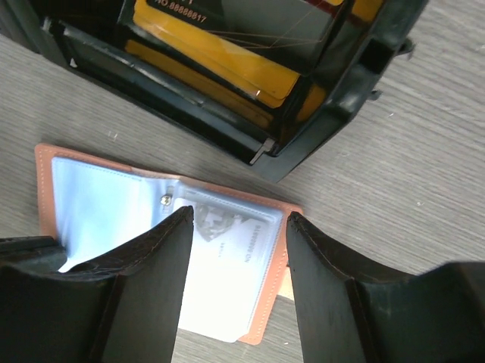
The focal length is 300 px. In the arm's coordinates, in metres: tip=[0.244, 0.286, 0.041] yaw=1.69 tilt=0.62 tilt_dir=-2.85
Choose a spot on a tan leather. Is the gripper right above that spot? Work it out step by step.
Tan leather: pixel (46, 151)
Going straight down, the gripper lands at: (242, 203)
Offset right in the picture ≈ -0.115 m
Offset up in the picture ≈ 0.027 m
Picture right, in the arm's axes = (cos(yaw), sin(yaw)) = (cos(1.69), sin(1.69)) = (-0.119, 0.993)
Picture up, in the arm's axes = (-sin(yaw), cos(yaw)) = (-0.993, -0.119)
Move = offset right × picture right + offset up × picture up = -0.115 × (-0.119, 0.993) + 0.027 × (-0.993, -0.119) = (-0.013, -0.117) m
Target = tip + move = (0.244, 0.286) + (-0.013, -0.117) = (0.231, 0.169) m
Distance to move = √((-0.013)² + (-0.117)²) = 0.118 m
Lined up (within 0.02 m)? 0.118 ≥ 0.02, so no
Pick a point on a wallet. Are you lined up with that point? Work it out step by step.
Wallet: pixel (98, 203)
Going straight down, the gripper lands at: (242, 203)
Offset right in the picture ≈ -0.085 m
Offset up in the picture ≈ -0.003 m
Picture right, in the arm's axes = (cos(yaw), sin(yaw)) = (cos(1.69), sin(1.69)) = (-0.119, 0.993)
Picture up, in the arm's axes = (-sin(yaw), cos(yaw)) = (-0.993, -0.119)
Move = offset right × picture right + offset up × picture up = -0.085 × (-0.119, 0.993) + (-0.003) × (-0.993, -0.119) = (0.013, -0.084) m
Target = tip + move = (0.244, 0.286) + (0.013, -0.084) = (0.257, 0.202) m
Distance to move = √(0.013² + (-0.084)²) = 0.085 m
Lined up (within 0.02 m)? 0.085 ≥ 0.02, so no
